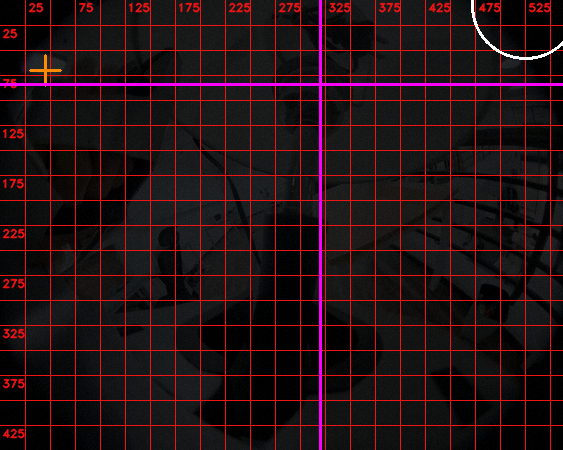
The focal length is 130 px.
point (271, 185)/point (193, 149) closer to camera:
point (193, 149)
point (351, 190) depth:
3.5 ft
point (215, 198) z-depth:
15.8 ft
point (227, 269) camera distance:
7.5 ft
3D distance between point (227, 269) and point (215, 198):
11.5 ft
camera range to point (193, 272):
7.8 ft
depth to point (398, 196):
1.9 ft
